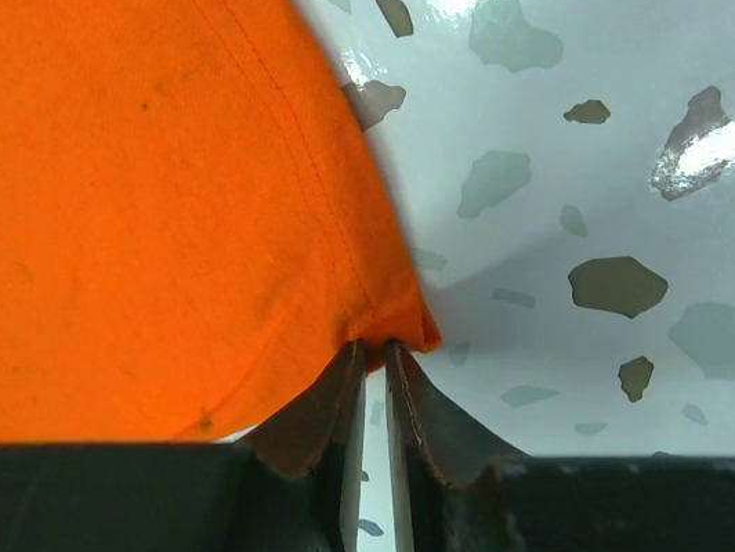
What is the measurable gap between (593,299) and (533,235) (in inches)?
0.84

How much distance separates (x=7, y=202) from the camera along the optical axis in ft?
0.61

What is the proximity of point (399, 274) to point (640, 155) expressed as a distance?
6.3 centimetres

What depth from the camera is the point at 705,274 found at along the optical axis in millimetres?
118

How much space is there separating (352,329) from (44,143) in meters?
0.11

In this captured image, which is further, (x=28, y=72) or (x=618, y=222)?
(x=28, y=72)

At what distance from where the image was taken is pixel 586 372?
13.9 cm

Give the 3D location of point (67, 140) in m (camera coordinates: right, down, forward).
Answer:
(-0.090, -0.041, 0.164)

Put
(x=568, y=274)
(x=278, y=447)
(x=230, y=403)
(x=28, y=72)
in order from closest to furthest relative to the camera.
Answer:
1. (x=278, y=447)
2. (x=568, y=274)
3. (x=28, y=72)
4. (x=230, y=403)

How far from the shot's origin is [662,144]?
111 millimetres

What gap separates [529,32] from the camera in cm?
11.1

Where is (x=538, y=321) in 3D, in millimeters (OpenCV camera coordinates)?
(44, 12, 137)

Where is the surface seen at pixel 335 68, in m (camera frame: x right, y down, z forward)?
(-0.008, -0.049, 0.129)

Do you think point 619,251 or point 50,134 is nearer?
point 619,251

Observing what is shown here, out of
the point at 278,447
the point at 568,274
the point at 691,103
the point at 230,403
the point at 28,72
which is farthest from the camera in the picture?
the point at 230,403

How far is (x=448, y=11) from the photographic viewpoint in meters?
0.12

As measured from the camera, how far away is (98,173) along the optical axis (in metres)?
0.17

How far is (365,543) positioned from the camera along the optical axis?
0.20 meters

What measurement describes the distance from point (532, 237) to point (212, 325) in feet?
0.34

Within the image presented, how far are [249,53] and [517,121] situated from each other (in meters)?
0.07

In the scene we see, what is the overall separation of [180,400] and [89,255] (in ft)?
0.20

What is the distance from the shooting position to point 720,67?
0.10 metres

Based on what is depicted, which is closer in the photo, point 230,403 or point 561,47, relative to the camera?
point 561,47
